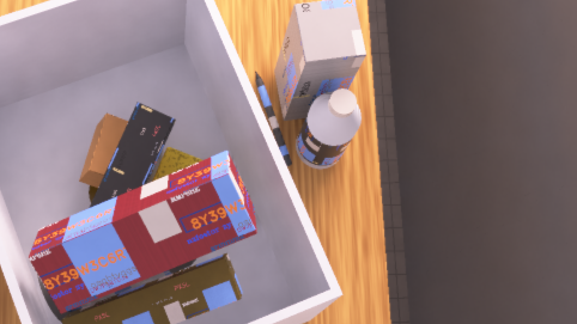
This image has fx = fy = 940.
Q: What's the depth of the bottle located at 328,128 in this frame (m)? Just the number.
A: 1.078
Q: What's the depth of the pen located at 272,120 in this frame (m)? Just the number.
A: 1.202
Q: What's the depth of the box located at 152,306 in this frame (m)? Just the number.
A: 0.958
Q: What's the depth of the surface at 342,123 in this frame (m)? Just the number.
A: 1.071
Q: What's the depth of the surface at 435,63 in this frame (m)? Just the number.
A: 1.797
Q: What's the depth of the surface at 254,54 in this frame (m)? Just the number.
A: 1.235
Q: depth from camera for the surface at 42,118
I need it in m. Just the number.
A: 1.171
